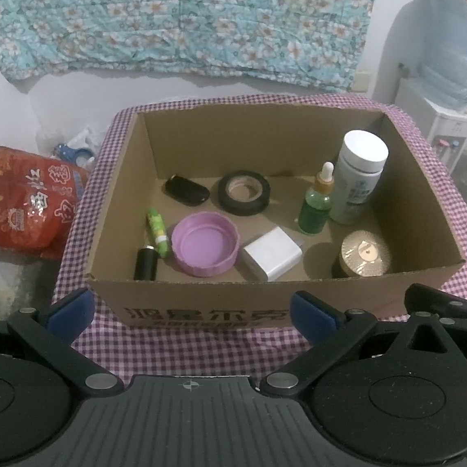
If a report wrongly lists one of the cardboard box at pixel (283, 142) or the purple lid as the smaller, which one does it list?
the cardboard box
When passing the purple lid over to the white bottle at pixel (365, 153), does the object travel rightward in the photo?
yes
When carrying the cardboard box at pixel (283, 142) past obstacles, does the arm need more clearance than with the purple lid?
yes
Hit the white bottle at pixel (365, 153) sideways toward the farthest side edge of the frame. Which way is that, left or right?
left
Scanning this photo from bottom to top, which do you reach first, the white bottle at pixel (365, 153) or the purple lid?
the purple lid
